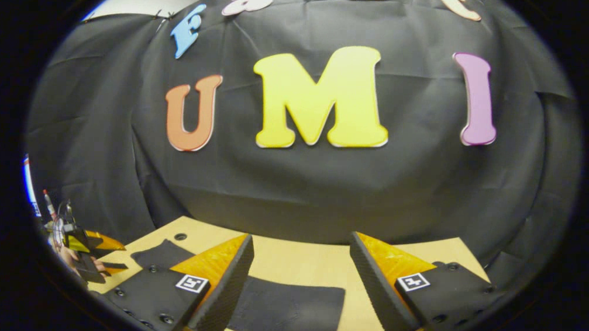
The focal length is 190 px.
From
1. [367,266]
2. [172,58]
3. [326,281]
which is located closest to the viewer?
[367,266]

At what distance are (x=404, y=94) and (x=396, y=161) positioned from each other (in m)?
0.210

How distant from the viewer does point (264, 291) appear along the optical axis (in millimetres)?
346

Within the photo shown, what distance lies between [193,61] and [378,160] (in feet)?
2.448

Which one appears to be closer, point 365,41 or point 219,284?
point 219,284

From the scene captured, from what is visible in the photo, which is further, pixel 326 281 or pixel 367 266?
pixel 326 281

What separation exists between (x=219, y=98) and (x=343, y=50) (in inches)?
17.25

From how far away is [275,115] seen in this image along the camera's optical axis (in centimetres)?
52.2

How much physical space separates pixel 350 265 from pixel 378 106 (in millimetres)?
496

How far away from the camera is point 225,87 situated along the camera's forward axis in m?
0.558

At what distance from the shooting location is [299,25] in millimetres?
456

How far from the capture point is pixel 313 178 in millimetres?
511

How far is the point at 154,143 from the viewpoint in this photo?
57.3cm

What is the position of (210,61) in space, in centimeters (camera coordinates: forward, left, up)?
(53.6, 31.6, 43.3)

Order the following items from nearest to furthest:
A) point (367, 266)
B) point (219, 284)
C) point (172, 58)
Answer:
point (219, 284) < point (367, 266) < point (172, 58)

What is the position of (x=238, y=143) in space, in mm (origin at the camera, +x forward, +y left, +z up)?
(576, 178, 80)

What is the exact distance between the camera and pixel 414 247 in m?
0.451

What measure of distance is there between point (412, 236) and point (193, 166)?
2.631ft

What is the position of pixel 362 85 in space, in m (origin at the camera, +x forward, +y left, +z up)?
(0.435, -0.181, 0.243)

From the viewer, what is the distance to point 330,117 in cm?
47.8

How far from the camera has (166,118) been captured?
1.853 feet

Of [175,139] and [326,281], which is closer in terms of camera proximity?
[326,281]

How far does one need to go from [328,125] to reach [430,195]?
1.250 ft
